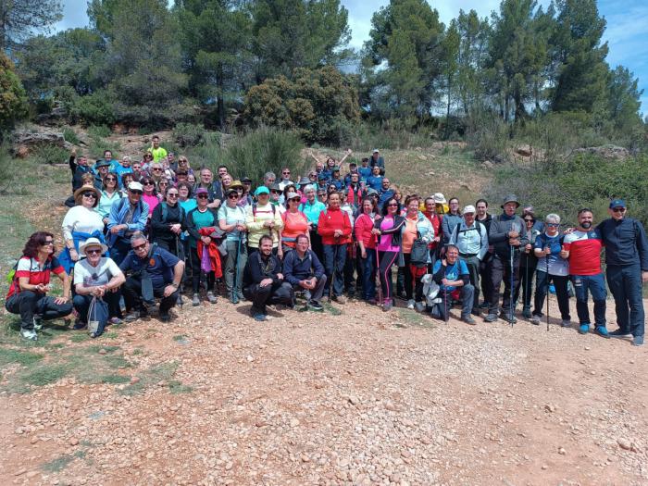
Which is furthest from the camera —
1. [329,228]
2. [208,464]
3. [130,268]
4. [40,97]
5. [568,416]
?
[40,97]

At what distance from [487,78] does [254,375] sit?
94.6ft

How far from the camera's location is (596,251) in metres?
5.98

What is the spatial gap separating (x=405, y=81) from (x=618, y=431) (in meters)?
24.4

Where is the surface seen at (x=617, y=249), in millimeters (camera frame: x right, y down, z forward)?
(4110, 91, 5801)

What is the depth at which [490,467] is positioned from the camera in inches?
124

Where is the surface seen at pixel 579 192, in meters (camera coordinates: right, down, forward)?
(8.22, -1.64, 13.37)

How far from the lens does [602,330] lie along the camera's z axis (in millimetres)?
6008

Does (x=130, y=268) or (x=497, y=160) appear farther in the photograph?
(x=497, y=160)

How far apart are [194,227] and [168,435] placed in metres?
3.30

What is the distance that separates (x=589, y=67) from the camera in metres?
26.9

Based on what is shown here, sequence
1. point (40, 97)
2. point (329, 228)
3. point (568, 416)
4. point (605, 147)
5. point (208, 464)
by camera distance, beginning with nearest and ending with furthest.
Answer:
point (208, 464) < point (568, 416) < point (329, 228) < point (605, 147) < point (40, 97)

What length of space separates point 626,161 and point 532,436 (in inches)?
594

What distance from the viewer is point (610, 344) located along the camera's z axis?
5.68 metres

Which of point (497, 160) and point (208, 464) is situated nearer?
point (208, 464)

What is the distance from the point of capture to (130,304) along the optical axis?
17.6 feet

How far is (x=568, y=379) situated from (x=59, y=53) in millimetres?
25000

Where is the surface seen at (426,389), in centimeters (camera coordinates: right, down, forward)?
(102, 146, 414)

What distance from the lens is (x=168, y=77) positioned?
21.1m

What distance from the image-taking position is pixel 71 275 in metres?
5.21

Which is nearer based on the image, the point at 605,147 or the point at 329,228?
the point at 329,228

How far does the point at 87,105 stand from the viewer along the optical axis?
20688 millimetres

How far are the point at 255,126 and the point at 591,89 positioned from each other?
21759mm
